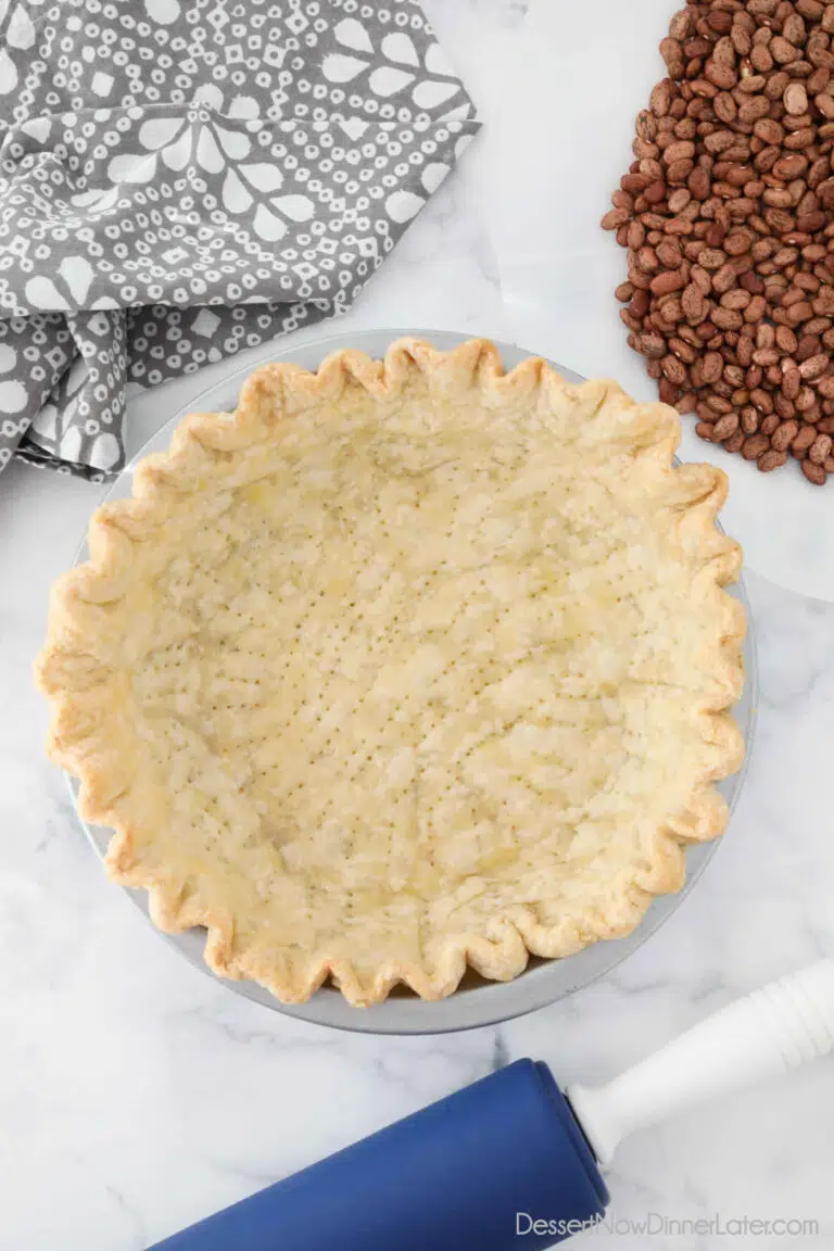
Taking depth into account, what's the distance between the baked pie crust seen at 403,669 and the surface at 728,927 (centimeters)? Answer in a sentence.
The surface at 728,927 lies at a distance from the baked pie crust seen at 403,669 of about 16.2cm.
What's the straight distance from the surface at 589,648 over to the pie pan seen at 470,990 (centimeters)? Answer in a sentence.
The distance from the surface at 589,648 to the pie pan seen at 470,990 is 13.2cm.
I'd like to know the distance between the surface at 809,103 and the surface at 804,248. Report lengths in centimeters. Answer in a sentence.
Taking depth into account, the surface at 809,103 and the surface at 804,248 are 5.6cm apart.
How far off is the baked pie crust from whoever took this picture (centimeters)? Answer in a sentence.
The baked pie crust has a depth from the camera of 66.4cm.
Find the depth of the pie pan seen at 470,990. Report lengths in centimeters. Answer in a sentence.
Relative to the camera, the pie pan seen at 470,990 sits at a depth of 60.7cm.
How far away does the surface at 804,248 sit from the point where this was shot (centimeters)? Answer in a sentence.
The z-distance from the camera to the surface at 804,248 is 66.7cm.
